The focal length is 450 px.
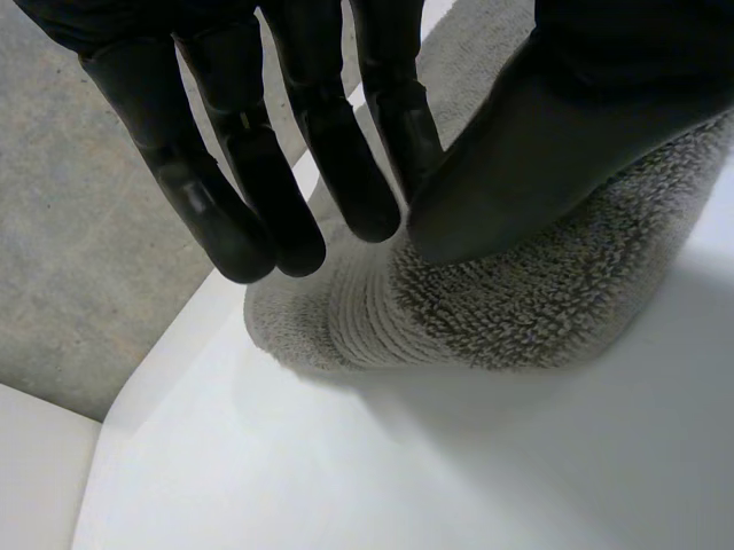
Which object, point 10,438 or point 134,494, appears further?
point 10,438

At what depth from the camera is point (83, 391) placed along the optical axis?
1.637ft

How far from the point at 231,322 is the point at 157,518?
0.144 meters

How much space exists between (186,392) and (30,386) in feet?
0.853

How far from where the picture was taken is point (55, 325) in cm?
46.9

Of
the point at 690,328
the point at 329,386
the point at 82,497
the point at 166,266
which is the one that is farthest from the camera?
the point at 166,266

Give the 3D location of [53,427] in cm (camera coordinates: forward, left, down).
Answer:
(44.5, 31.4, 14.9)

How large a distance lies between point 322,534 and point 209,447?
12.9cm

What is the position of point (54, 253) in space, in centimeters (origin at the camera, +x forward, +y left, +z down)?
(44.9, 31.6, -2.5)

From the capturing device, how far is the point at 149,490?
29.1 cm

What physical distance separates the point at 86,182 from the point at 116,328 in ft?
0.519

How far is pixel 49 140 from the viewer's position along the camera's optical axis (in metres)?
0.420

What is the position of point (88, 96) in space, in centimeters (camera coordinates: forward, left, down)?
(42.2, 26.4, -17.3)

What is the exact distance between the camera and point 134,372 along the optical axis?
509mm

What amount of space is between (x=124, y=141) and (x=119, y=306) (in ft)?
0.574

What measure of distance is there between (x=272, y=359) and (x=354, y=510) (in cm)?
12.8

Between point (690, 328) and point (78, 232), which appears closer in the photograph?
point (690, 328)

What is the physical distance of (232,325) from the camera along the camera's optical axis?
0.352 m

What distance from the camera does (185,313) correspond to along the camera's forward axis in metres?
0.490

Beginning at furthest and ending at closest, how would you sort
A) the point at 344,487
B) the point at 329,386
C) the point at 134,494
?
1. the point at 134,494
2. the point at 329,386
3. the point at 344,487

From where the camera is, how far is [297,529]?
16.8 cm

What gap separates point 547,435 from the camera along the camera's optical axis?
11.5 centimetres

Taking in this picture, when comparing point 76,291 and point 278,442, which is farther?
point 76,291
